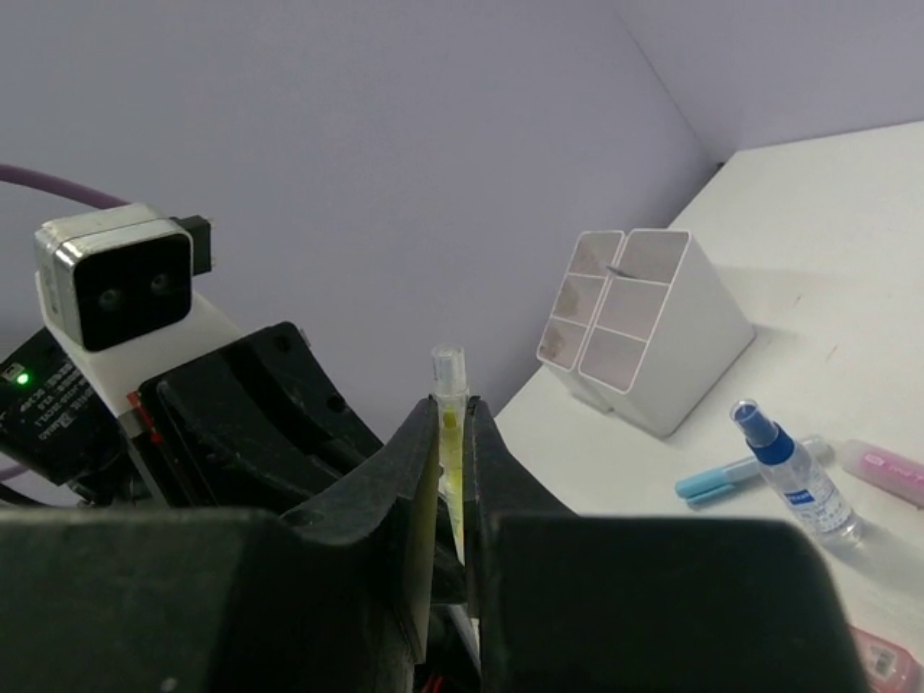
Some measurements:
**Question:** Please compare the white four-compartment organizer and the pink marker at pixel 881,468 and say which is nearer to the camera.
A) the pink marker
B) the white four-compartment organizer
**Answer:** A

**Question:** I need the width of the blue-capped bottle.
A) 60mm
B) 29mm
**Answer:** B

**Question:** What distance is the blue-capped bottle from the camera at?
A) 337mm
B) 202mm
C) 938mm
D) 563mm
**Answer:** A

